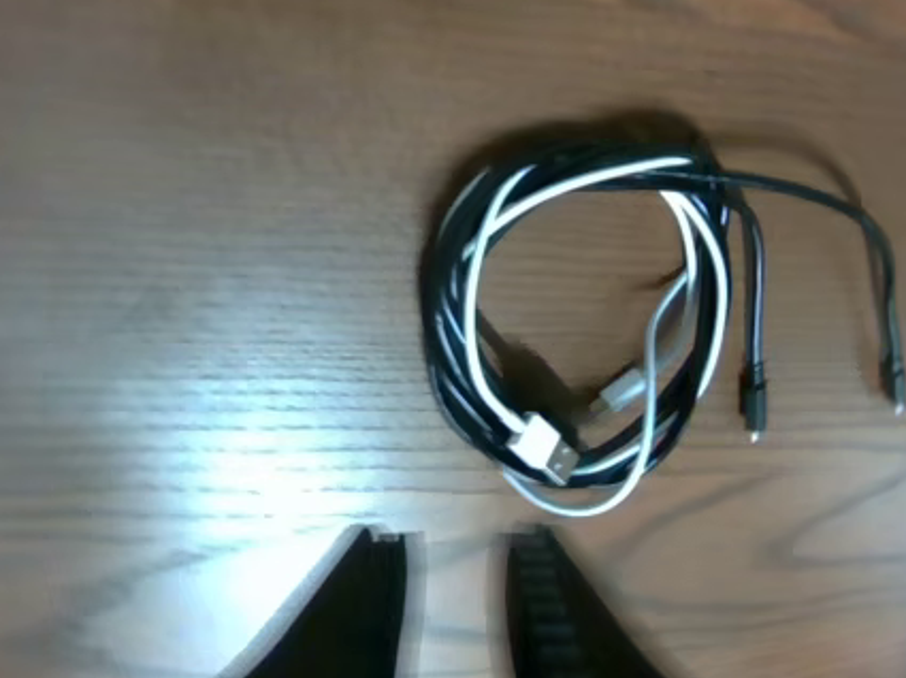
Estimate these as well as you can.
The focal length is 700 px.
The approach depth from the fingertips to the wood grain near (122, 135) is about 5 inches.
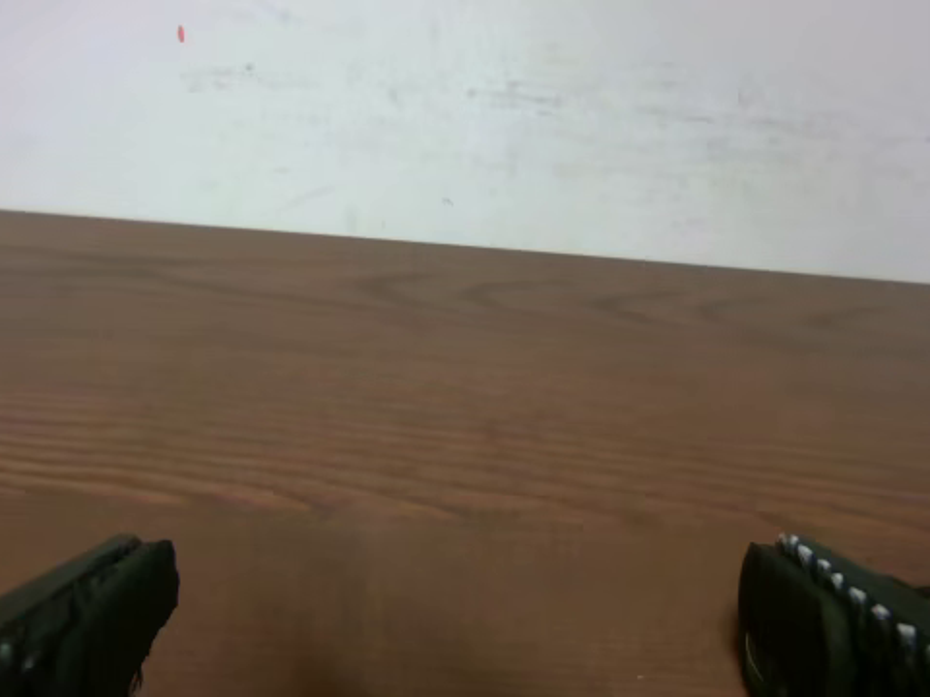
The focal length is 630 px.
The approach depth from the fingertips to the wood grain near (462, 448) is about 9 inches.
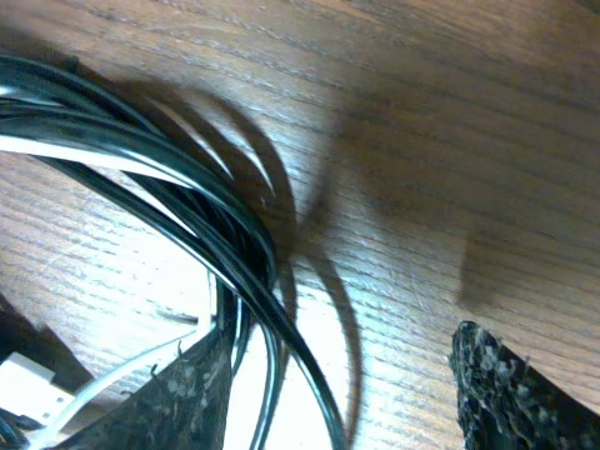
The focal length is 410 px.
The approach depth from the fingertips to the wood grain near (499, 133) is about 1 inch.
